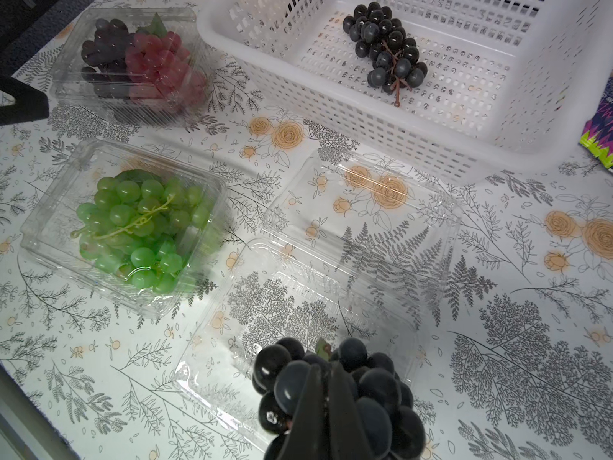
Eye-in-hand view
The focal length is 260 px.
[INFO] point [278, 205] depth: 12 in
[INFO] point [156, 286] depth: 10 in
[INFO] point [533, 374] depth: 9 in
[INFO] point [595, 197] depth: 10 in
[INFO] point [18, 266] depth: 13 in
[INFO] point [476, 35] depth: 13 in
